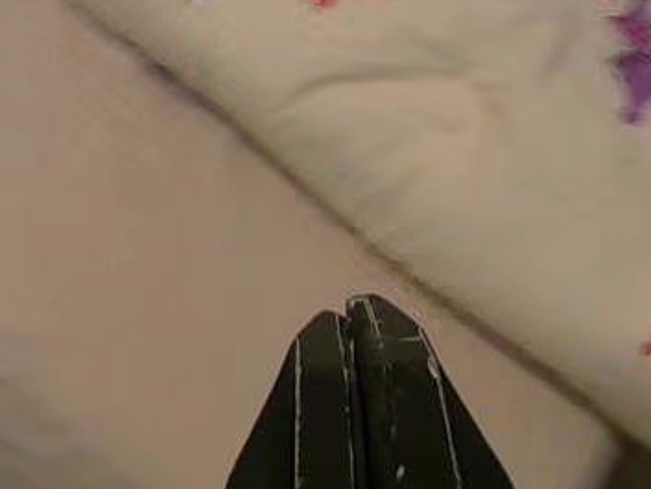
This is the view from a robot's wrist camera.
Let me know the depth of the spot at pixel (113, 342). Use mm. around 431 millimetres
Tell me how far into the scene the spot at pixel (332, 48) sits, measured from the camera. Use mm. around 422 millimetres
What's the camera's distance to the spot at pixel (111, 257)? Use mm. around 456 millimetres
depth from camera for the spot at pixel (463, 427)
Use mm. around 80 millimetres
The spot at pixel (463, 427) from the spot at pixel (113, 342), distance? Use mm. around 379 millimetres
